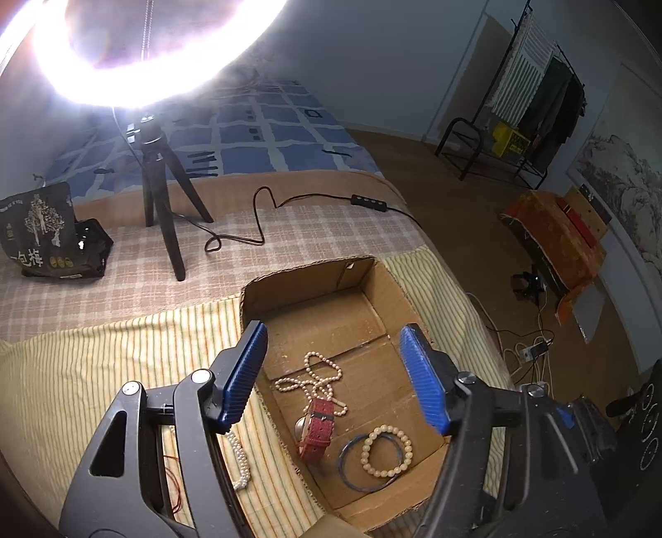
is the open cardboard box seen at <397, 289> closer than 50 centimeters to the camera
yes
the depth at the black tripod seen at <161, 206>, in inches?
9.6 inches
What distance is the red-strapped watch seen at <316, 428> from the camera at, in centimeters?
17.3 centimeters
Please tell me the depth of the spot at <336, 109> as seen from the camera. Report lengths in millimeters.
1500 millimeters
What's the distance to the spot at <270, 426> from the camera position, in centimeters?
21.1 centimeters
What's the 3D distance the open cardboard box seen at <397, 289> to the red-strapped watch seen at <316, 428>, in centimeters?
17.3 centimeters
